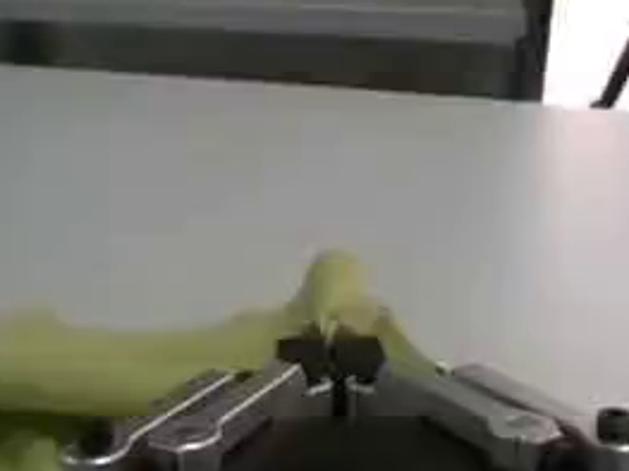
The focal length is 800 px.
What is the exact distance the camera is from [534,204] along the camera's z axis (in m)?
0.416

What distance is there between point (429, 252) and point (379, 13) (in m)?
0.704

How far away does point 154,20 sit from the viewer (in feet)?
3.548

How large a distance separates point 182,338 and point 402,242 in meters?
0.127

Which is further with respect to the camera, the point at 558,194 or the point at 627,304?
the point at 558,194

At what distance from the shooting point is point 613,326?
12.84 inches

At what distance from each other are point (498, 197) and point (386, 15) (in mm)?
649

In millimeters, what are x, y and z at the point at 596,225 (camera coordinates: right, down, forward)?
(141, -5, 396)

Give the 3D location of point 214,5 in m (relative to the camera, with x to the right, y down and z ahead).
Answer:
(-0.138, -0.315, 1.070)

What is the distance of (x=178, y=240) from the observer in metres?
0.389

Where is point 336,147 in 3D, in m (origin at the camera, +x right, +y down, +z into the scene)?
(0.013, -0.054, 0.482)

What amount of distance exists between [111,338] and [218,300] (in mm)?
53

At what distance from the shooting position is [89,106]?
55.0cm

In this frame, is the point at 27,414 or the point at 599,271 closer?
the point at 27,414

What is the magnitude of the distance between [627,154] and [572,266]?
5.57 inches

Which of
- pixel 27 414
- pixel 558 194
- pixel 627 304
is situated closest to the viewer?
pixel 27 414

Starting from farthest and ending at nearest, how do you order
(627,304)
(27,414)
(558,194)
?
(558,194) → (627,304) → (27,414)

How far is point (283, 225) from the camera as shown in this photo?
0.400 meters

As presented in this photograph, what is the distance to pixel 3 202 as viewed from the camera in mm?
427

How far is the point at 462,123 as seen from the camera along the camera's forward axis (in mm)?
513

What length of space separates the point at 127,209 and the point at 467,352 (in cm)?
19.8

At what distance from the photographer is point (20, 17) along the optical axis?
1131mm
